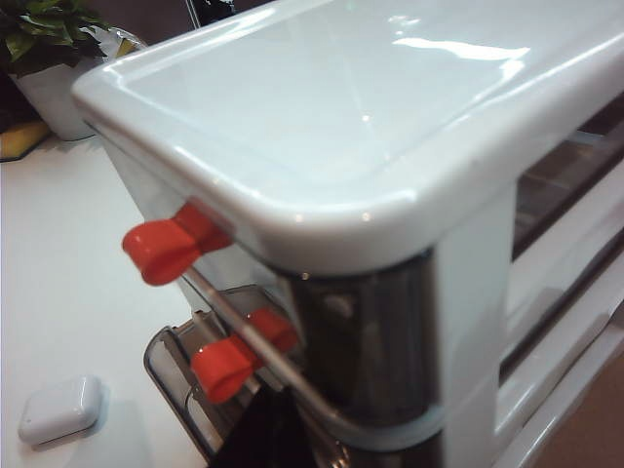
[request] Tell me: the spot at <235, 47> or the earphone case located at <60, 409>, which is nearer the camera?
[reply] the spot at <235, 47>
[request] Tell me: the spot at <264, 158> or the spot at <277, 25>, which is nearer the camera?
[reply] the spot at <264, 158>
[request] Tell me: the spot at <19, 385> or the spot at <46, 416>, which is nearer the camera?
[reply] the spot at <46, 416>
